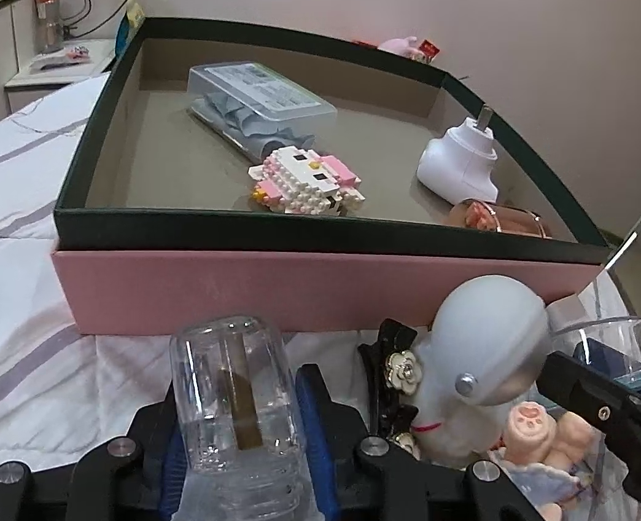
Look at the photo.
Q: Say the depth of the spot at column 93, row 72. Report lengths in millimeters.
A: Roughly 821 mm from the viewpoint.
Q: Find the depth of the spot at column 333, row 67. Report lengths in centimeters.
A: Its depth is about 29.5 cm.
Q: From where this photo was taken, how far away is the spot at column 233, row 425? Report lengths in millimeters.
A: Approximately 83 mm.
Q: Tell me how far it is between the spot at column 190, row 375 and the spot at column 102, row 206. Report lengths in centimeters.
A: Approximately 8.7 cm.
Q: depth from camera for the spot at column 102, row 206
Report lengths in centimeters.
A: 13.2 cm or so.
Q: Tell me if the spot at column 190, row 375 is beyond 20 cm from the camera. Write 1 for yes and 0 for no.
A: 0
